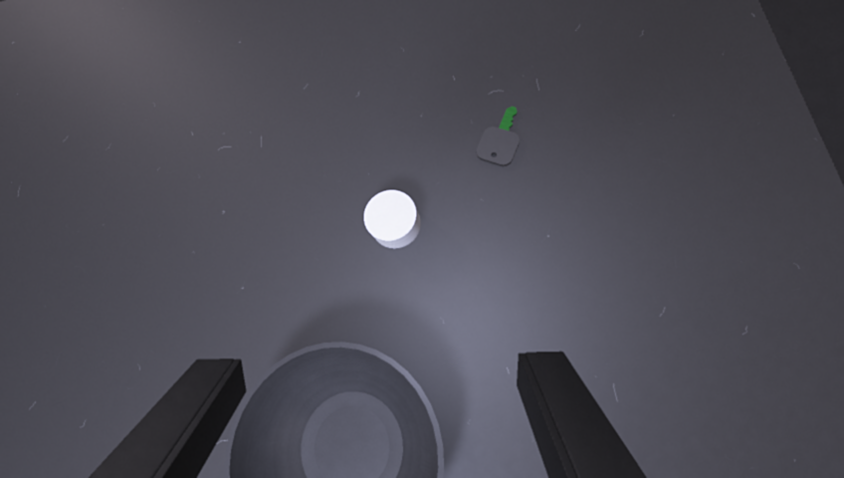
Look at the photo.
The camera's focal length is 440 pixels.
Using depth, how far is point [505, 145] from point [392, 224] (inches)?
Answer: roughly 3.9 in
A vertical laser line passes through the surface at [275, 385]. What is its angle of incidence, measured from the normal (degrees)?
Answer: roughly 67 degrees
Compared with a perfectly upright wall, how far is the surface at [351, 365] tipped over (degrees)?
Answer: roughly 37 degrees
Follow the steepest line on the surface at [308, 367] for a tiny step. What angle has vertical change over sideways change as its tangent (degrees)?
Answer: roughly 61 degrees
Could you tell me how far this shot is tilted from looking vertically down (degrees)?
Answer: roughly 19 degrees
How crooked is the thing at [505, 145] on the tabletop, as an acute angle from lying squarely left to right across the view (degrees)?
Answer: roughly 67 degrees
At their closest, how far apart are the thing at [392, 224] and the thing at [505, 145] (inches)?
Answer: roughly 2.3 in
